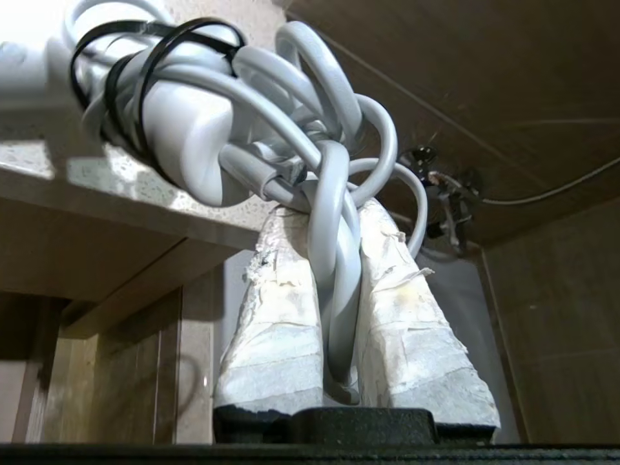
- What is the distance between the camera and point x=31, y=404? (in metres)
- I'd estimate 0.601 metres.
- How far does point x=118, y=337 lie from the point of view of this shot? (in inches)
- That's 27.0 inches.
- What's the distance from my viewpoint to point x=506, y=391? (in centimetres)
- It's about 93.6 centimetres away.
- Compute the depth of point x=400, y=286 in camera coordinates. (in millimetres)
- The camera is 93 millimetres from point x=400, y=286.
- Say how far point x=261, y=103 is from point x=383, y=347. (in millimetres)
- 64 millimetres or so.
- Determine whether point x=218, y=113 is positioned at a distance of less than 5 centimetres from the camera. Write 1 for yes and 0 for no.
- 0
